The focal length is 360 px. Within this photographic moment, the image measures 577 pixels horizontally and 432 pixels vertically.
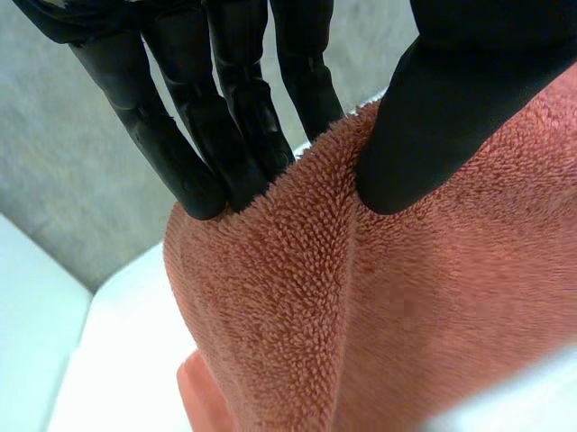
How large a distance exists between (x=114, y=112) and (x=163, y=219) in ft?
0.631

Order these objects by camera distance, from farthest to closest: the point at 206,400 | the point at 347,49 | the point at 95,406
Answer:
the point at 347,49 → the point at 95,406 → the point at 206,400

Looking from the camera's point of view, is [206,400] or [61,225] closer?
[206,400]

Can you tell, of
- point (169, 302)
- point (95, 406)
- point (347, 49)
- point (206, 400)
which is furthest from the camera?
point (347, 49)

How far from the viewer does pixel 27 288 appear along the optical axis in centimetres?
47.4

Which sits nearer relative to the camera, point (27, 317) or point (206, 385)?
point (206, 385)

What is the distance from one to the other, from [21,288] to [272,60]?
51.0cm

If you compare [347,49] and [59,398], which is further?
[347,49]

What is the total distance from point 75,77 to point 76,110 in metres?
0.046

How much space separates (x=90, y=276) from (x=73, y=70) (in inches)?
13.27

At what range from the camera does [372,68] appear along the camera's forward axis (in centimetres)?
65.7

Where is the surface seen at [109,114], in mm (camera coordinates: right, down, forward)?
(-280, -163, 547)

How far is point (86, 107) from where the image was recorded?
533 mm

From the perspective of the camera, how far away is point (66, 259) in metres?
0.593

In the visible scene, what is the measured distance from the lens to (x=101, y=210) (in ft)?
1.936

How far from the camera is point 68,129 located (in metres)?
0.534

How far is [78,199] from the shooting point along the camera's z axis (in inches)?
22.52

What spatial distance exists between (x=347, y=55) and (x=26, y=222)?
1.986 feet

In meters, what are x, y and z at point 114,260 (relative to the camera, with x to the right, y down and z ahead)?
(-0.311, 0.074, 0.625)

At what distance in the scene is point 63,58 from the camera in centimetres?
50.4

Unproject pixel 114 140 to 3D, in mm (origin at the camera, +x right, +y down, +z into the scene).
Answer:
(-279, -125, 562)

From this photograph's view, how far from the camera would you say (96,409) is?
349 millimetres

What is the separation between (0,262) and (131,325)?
0.633ft
